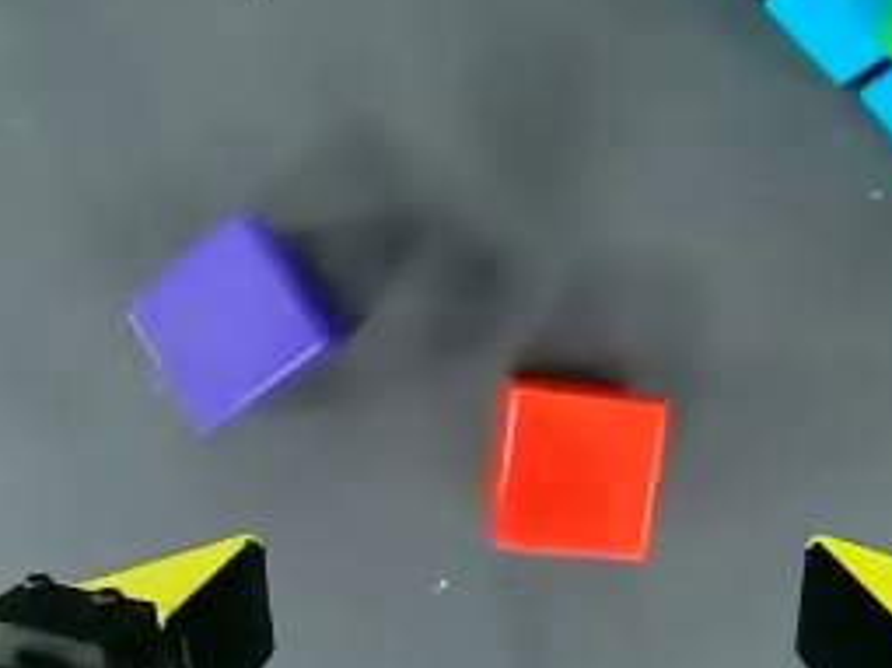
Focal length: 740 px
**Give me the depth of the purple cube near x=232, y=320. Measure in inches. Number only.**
4.9

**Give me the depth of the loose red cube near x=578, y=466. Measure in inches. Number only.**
5.2

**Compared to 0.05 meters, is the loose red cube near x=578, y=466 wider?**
No

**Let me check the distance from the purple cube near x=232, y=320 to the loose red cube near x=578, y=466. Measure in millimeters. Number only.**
68

